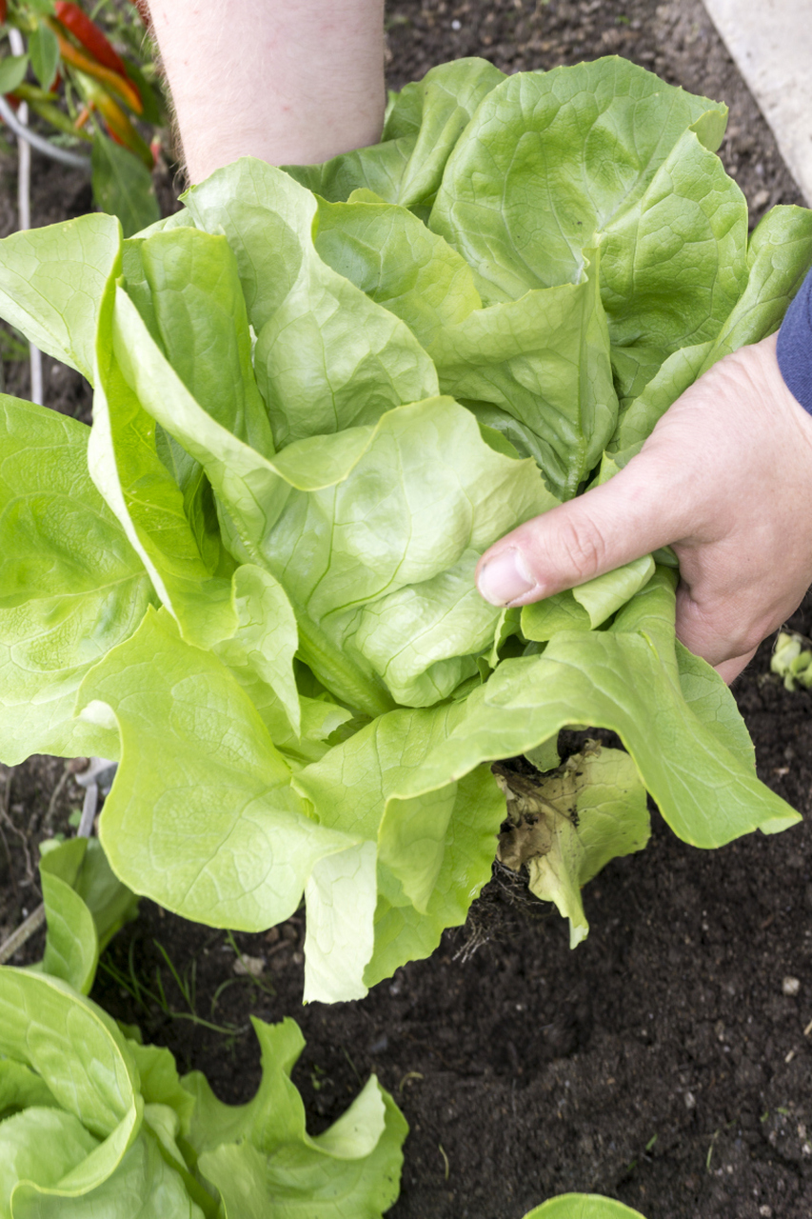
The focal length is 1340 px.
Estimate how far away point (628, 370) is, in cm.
52.0
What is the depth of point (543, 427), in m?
0.48
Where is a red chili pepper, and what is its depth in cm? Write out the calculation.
Location: (101, 74)
Endpoints: (46, 18), (143, 105)
Apparent size = sqrt((143 - 46)**2 + (105 - 18)**2) = 130 px
Actual size ~ 8.4 cm
Depth = focal length * actual size / apparent size = 1340 * 8.4 / 130 = 86.6 cm
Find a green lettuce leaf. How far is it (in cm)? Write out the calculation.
Location: (624, 708)
Endpoints: (489, 682), (796, 817)
Apparent size = sqrt((796 - 489)**2 + (817 - 682)**2) = 335 px
Actual size ~ 10.0 cm
Depth = focal length * actual size / apparent size = 1340 * 10.0 / 335 = 40.0 cm
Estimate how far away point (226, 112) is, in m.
0.54
